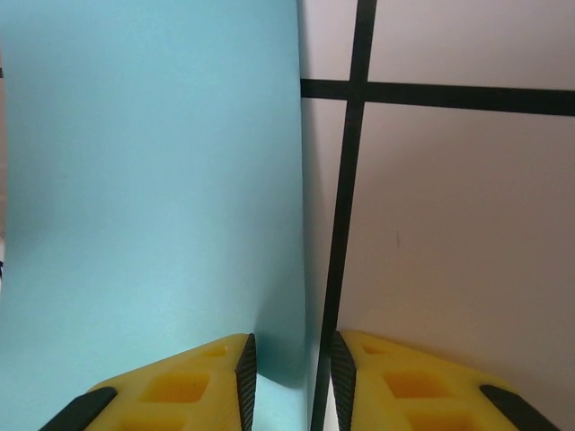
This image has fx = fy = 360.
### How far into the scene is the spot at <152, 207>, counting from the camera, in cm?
10.0 cm

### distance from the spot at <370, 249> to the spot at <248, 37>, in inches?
2.2 in

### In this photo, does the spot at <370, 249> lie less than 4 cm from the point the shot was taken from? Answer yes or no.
No

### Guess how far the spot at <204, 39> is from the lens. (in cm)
8.4 cm

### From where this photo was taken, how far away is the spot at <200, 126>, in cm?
9.0 cm

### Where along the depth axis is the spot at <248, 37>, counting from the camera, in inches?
3.1 in

